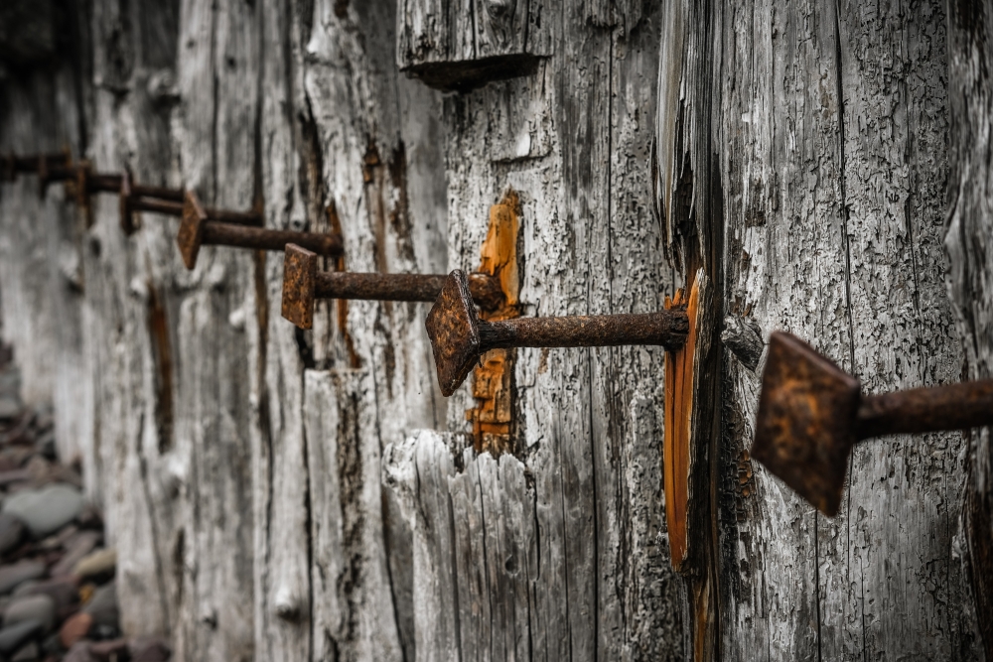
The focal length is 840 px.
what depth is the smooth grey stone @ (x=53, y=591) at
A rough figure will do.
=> 1.77 m
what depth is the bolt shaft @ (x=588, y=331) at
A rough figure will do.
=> 0.62 m
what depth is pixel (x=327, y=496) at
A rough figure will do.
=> 0.98 m
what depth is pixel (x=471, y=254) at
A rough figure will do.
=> 0.80 m
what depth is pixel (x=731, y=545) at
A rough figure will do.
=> 0.67 m
